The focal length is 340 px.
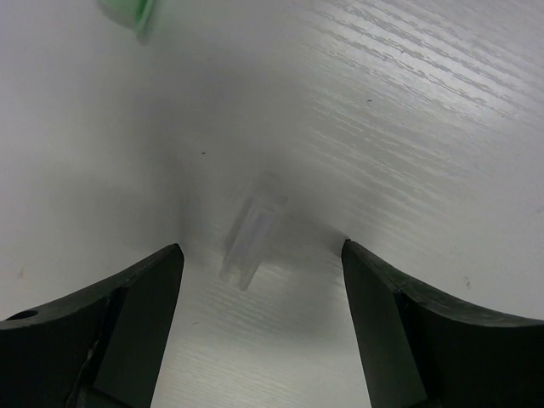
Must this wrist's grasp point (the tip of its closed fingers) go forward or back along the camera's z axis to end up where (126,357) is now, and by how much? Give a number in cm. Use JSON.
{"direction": "back", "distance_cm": 5.7}

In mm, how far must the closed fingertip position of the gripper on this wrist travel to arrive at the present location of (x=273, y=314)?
38

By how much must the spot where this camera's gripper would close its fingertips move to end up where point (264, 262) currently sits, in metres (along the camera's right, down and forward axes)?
(0.001, 0.007, 0.007)

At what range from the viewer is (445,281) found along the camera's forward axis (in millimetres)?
155

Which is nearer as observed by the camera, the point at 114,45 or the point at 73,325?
the point at 73,325

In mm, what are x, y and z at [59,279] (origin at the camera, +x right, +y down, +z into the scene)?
(-106, 36, 164)

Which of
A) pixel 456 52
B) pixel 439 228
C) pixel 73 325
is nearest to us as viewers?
pixel 73 325

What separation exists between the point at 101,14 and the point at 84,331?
112 mm

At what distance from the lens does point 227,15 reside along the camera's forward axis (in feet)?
0.398

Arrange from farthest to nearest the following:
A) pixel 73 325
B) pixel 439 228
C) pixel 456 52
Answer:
pixel 439 228
pixel 456 52
pixel 73 325

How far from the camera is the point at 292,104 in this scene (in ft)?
0.430

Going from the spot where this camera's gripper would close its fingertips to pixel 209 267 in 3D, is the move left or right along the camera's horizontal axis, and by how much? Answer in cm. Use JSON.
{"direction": "left", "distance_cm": 2.5}

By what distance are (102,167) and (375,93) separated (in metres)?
0.116

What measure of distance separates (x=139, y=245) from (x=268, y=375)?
97 mm

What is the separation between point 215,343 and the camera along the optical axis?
174 mm

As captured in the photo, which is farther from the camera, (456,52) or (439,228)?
(439,228)

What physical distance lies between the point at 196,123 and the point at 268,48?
0.040m

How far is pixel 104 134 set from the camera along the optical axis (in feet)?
0.453

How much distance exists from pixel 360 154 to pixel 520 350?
0.327 feet

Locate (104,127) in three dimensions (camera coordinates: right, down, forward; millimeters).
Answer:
(-69, -33, 137)

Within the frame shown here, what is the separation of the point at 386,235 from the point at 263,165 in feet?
0.205

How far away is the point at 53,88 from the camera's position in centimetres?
13.2

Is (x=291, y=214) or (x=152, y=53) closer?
(x=152, y=53)

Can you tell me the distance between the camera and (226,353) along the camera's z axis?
0.576 feet

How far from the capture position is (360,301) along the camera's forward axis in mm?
119

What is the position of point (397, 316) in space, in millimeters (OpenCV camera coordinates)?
(31, 28, 84)

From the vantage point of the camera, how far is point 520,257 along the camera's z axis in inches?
5.88
